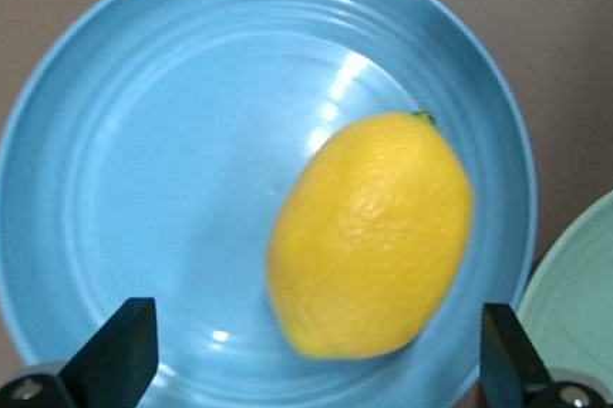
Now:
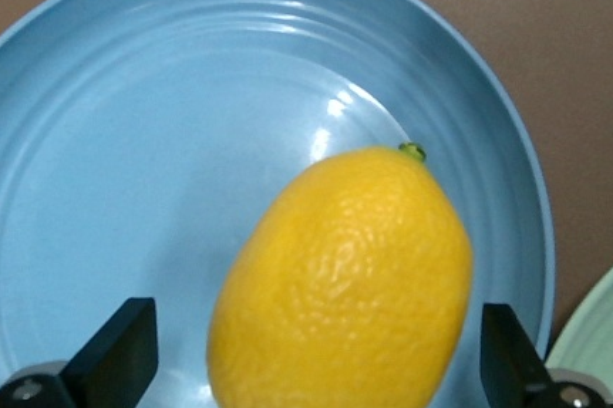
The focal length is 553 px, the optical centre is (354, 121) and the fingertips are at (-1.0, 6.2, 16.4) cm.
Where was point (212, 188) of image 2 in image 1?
[255, 147]
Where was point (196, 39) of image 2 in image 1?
[240, 23]
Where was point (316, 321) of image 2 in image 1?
[359, 236]
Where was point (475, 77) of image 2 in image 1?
[475, 59]
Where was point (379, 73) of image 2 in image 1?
[393, 54]
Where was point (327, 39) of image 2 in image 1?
[350, 25]
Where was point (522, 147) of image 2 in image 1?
[513, 117]
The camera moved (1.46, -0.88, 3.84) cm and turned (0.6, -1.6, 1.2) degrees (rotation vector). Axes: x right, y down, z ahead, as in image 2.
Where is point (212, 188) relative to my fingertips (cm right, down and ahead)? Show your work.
Same point in image 1: (255, 147)
Lens distortion: small
With the camera's turn undone = (255, 147) rotated by (-0.6, 1.6, -1.2) degrees = (271, 155)
Parallax in x = 271 - 212 = 59 px
Pixels from centre = 271 - 354 = -83 px
Depth = (focal length * move right - pixels from centre * move ahead) / parallax = (553 * 1.46 - (-83) * 3.84) / 59 = (807.38 - (-318.72)) / 59 = 1126.1 / 59 = 19.1 cm
Right of the camera = (x - centre x) * depth / focal length = (212 - 354) * 19.1 / 553 = -4.9 cm
Down from the camera = (y - centre y) * depth / focal length = (188 - 121) * 19.1 / 553 = 2.3 cm
Offset = (right, down, depth) - fingertips = (-4.9, 2.3, 19.1) - (-1.0, 6.2, 16.4) = (-3.9, -3.9, 2.7) cm
Between the fingers? no
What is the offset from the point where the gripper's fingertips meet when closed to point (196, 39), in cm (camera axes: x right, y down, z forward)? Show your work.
Same point in image 1: (240, 23)
Lens distortion: small
With the camera's turn undone = (240, 23) rotated by (-0.6, 1.6, -1.2) degrees = (254, 32)
Parallax in x = 254 - 196 = 58 px
Pixels from centre = 254 - 354 = -100 px
Depth = (focal length * move right - pixels from centre * move ahead) / parallax = (553 * 1.46 - (-100) * 3.84) / 58 = (807.38 - (-384)) / 58 = 1191.38 / 58 = 20.5 cm
Right of the camera = (x - centre x) * depth / focal length = (196 - 354) * 20.5 / 553 = -5.9 cm
Down from the camera = (y - centre y) * depth / focal length = (39 - 121) * 20.5 / 553 = -3.0 cm
Offset = (right, down, depth) - fingertips = (-5.9, -3.0, 20.5) - (-1.0, 6.2, 16.4) = (-4.9, -9.2, 4.1) cm
Between the fingers? no
